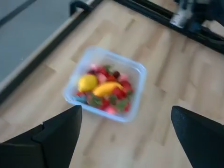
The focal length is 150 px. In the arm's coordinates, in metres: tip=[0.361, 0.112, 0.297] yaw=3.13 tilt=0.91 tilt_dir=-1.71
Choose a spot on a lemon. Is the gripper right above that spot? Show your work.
Lemon: pixel (86, 83)
Spot straight below the gripper: (98, 157)
Error right in the picture ≈ -0.044 m
Error up in the picture ≈ 0.180 m
Picture right, in the arm's axes = (cos(yaw), sin(yaw)) = (cos(3.13), sin(3.13)) = (-1.000, 0.012)
Picture up, in the arm's axes = (-sin(yaw), cos(yaw)) = (-0.012, -1.000)
Move = error right × picture right + error up × picture up = -0.044 × (-1.000, 0.012) + 0.180 × (-0.012, -1.000) = (0.042, -0.181) m
Goal = tip + move = (0.361, 0.112) + (0.042, -0.181) = (0.403, -0.069) m
Distance to move = √(0.042² + (-0.181)²) = 0.186 m
Lined up (within 0.02 m)? 0.186 ≥ 0.02, so no
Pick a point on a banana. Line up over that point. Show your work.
Banana: pixel (108, 88)
Spot straight below the gripper: (98, 157)
Error right in the picture ≈ 0.014 m
Error up in the picture ≈ 0.167 m
Picture right, in the arm's axes = (cos(yaw), sin(yaw)) = (cos(3.13), sin(3.13)) = (-1.000, 0.012)
Picture up, in the arm's axes = (-sin(yaw), cos(yaw)) = (-0.012, -1.000)
Move = error right × picture right + error up × picture up = 0.014 × (-1.000, 0.012) + 0.167 × (-0.012, -1.000) = (-0.016, -0.167) m
Goal = tip + move = (0.361, 0.112) + (-0.016, -0.167) = (0.345, -0.055) m
Distance to move = √((-0.016)² + (-0.167)²) = 0.168 m
Already lined up (within 0.02 m)? 0.168 ≥ 0.02, so no
